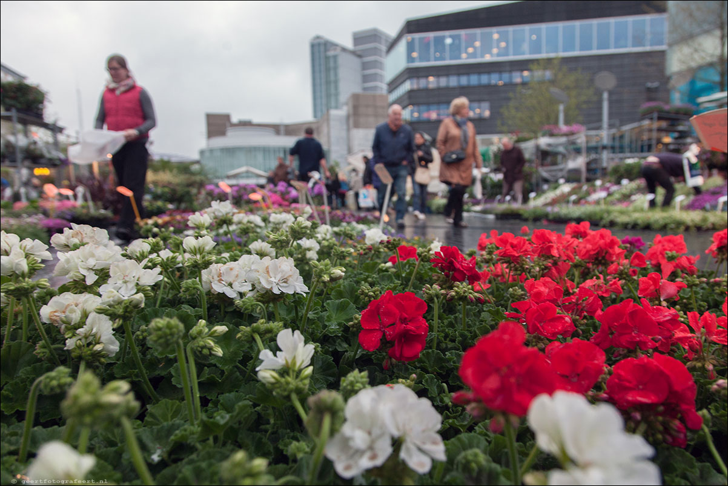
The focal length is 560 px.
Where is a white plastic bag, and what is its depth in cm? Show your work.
Location: (95, 146)
Edge pixels: (68, 157), (123, 136)
Size in the image = √((123 - 68)² + (157 - 136)²) = 59 px
Actual size ≈ 48.9 cm
Distance = focal length · actual size / size in the image = 560 · 48.9 / 59 = 464.1 cm
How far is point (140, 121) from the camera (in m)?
5.18
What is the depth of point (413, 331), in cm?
186.9
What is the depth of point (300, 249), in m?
2.50
